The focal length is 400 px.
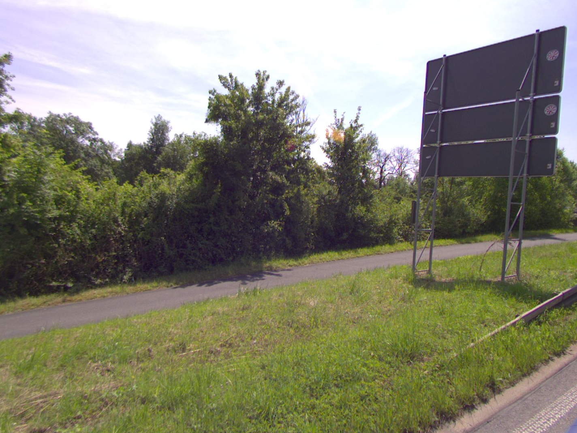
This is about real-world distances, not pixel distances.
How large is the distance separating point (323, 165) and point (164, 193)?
6696mm

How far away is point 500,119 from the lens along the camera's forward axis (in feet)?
29.3

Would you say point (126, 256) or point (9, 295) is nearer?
point (9, 295)

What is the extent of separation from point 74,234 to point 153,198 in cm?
234

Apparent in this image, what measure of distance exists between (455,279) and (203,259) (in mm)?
7226

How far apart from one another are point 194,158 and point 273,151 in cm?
375

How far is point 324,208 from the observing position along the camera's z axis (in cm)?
1623

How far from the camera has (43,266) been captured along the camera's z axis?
10138mm

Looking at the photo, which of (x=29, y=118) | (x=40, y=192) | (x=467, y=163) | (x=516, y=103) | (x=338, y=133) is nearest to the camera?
(x=516, y=103)

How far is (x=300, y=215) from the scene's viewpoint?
1469 centimetres

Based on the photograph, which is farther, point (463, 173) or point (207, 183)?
point (207, 183)

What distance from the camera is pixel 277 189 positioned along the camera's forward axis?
15.5 metres

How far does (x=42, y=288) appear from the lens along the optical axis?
33.5ft

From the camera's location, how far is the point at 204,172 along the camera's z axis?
13638mm

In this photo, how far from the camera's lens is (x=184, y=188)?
512 inches

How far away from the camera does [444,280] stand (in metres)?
8.58

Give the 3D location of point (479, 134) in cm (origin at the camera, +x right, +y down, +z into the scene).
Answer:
(434, -179, 932)

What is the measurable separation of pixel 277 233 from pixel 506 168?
737cm

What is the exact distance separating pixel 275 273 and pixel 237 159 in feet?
12.7

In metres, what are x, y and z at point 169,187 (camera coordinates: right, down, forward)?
(-3.91, -0.91, 13.04)

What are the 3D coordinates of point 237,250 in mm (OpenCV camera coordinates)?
(-1677, 1065, 13099)

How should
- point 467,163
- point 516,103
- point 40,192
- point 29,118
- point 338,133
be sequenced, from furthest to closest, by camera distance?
point 338,133, point 29,118, point 40,192, point 467,163, point 516,103

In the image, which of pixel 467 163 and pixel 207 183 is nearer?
pixel 467 163
